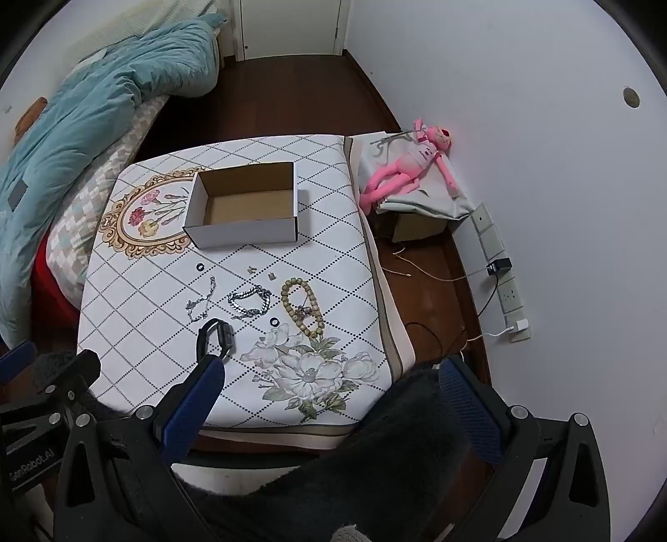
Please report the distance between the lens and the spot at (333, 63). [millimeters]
1543
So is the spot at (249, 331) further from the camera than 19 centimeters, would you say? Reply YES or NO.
YES
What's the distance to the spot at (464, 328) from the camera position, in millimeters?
857
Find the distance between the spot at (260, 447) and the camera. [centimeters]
35.2
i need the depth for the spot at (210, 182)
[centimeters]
40.0
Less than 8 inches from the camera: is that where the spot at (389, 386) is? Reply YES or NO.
NO
